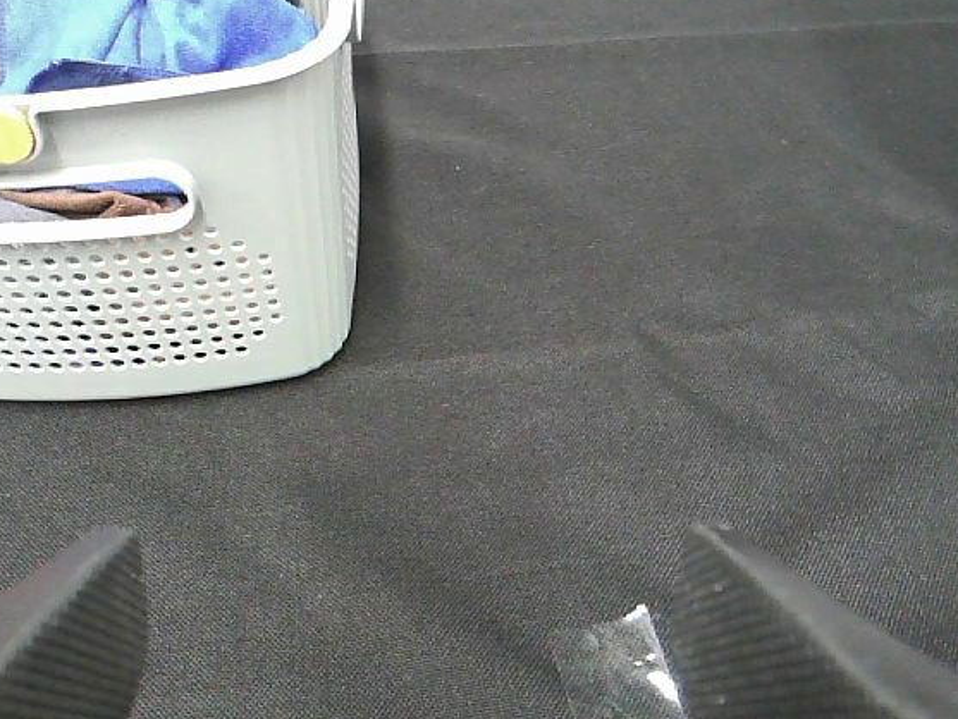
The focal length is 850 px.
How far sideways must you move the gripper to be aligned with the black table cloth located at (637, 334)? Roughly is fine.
In the left-right direction, the black table cloth located at (637, 334) is displaced from the claw by 14cm right.
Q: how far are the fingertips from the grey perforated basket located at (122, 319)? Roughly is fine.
The gap from the gripper tips to the grey perforated basket located at (122, 319) is around 33cm.
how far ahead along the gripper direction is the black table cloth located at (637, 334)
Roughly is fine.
Only counting the approach direction, the black table cloth located at (637, 334) is forward of the fingertip plane by 36cm.
